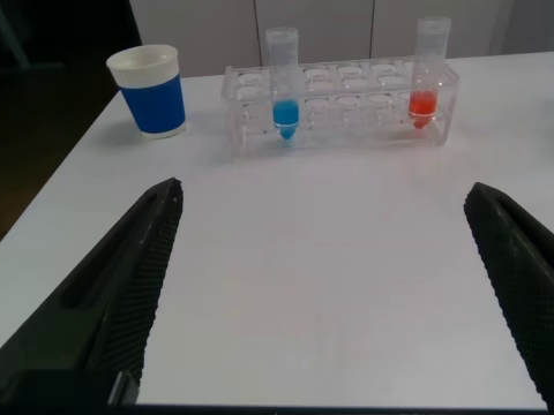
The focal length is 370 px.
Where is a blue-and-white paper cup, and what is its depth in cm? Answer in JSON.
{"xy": [146, 68], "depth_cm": 39.3}
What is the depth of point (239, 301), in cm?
26.9
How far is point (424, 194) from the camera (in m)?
0.347
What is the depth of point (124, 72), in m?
0.398
